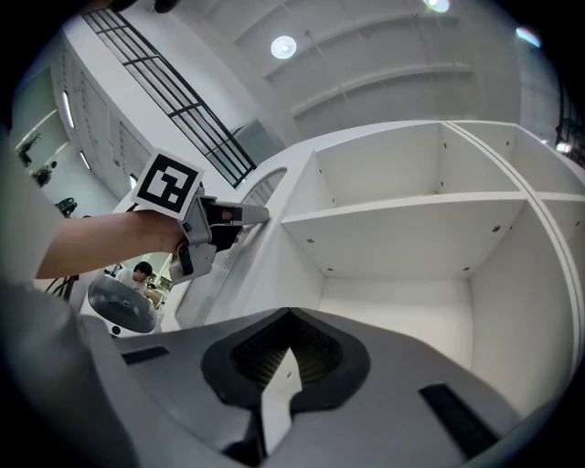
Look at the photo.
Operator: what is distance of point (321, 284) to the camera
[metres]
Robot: about 0.366 metres
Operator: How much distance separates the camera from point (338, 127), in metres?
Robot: about 2.470 metres
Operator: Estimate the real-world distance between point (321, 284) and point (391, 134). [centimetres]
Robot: about 46.2 centimetres
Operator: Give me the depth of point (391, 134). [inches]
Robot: about 11.0 inches
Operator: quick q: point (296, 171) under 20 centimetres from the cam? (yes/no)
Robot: no
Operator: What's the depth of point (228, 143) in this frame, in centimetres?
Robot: about 201.2 centimetres
